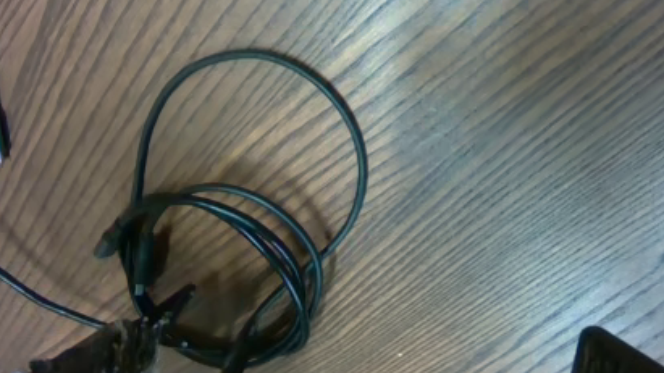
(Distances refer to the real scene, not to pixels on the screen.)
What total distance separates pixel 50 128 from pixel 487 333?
26.1cm

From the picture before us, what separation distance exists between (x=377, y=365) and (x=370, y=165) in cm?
11.9

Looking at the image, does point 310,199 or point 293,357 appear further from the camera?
point 293,357

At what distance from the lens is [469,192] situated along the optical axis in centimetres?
24.0

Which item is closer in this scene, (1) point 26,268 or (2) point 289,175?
(2) point 289,175

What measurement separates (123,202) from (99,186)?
0.02m

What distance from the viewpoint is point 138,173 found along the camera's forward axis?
29.2cm

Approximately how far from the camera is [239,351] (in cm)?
29.9

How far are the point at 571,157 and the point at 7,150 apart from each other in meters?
0.31

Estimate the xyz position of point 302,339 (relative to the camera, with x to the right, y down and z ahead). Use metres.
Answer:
(-0.015, 0.082, 0.288)

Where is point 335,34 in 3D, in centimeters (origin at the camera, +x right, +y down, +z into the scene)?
(0.2, -6.8, 23.0)

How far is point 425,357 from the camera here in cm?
28.4

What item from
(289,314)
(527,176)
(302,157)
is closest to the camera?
(527,176)

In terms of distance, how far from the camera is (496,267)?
25.0cm

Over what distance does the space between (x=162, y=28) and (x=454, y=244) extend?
0.578 ft

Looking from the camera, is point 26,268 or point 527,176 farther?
point 26,268

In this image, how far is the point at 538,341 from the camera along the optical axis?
259 mm

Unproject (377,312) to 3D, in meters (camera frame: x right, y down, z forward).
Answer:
(0.025, 0.067, 0.282)

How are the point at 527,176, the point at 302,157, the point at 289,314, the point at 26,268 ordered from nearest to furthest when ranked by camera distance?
the point at 527,176
the point at 302,157
the point at 289,314
the point at 26,268

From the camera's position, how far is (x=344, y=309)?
28.7 centimetres

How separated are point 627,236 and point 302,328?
0.17 meters

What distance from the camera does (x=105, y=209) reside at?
1.021 feet

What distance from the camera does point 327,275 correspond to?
28.2cm
